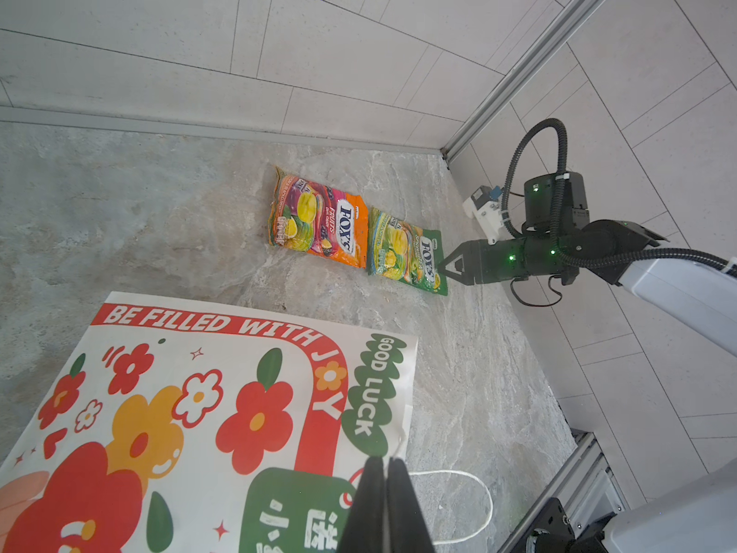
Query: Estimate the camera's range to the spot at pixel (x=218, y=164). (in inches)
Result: 18.9 in
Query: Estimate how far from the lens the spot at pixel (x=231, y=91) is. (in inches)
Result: 19.2 in
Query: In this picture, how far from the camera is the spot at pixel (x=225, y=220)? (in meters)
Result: 0.450 m
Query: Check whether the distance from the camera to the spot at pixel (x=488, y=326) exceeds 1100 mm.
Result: no
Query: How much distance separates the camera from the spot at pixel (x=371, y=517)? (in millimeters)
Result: 63 mm
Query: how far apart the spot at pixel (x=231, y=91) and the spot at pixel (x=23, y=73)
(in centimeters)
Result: 21.7 cm
